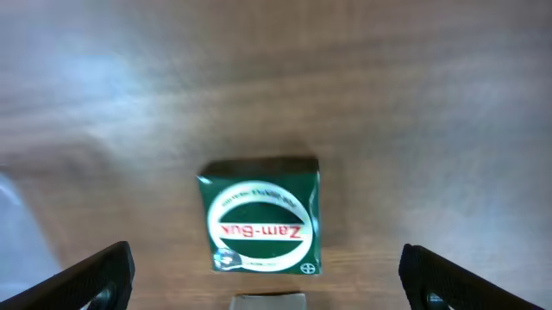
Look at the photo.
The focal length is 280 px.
The box at (260, 226) appears at a camera distance of 15.1 cm.
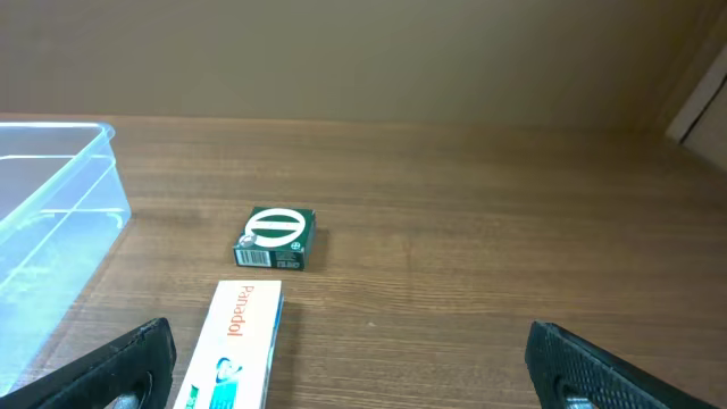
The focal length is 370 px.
The white Panadol box at (233, 345) appears at a camera distance of 24.5 cm.
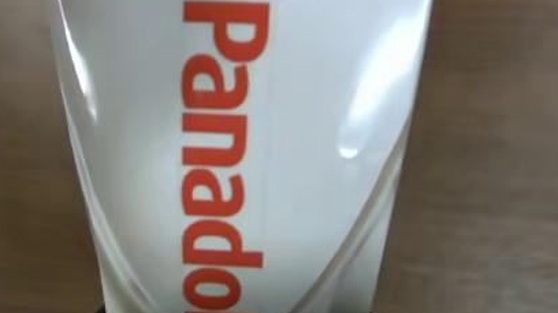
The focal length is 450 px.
The Panadol box at (241, 141) appears at a camera distance of 6.0 cm.
